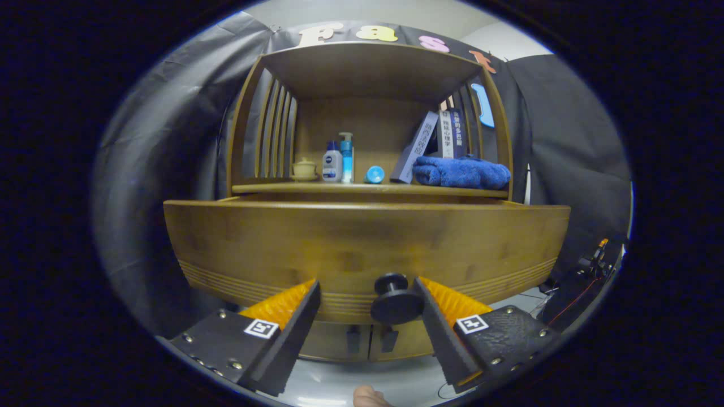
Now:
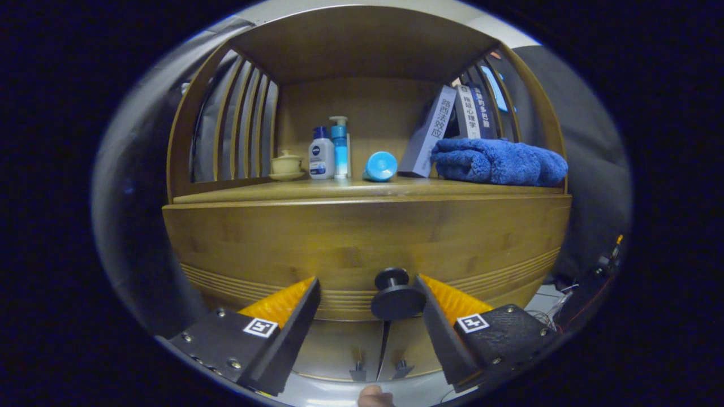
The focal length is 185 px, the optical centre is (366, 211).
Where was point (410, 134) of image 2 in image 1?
[401, 150]
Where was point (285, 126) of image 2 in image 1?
[302, 136]
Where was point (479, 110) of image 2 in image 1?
[454, 131]
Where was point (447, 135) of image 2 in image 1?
[426, 153]
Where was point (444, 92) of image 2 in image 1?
[428, 117]
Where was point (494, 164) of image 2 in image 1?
[441, 174]
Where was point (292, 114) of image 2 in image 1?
[308, 127]
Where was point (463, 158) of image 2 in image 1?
[426, 170]
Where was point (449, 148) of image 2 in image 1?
[422, 163]
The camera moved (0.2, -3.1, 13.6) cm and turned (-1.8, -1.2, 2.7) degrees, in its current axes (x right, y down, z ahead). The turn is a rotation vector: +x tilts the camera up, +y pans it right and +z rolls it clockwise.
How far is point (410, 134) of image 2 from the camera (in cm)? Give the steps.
In image 1: (401, 150)
Lens distortion: too large to triangulate
Depth by eye ≈ 46.5 cm
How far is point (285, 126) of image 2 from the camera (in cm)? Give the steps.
In image 1: (302, 136)
Lens distortion: too large to triangulate
Depth by eye ≈ 44.2 cm
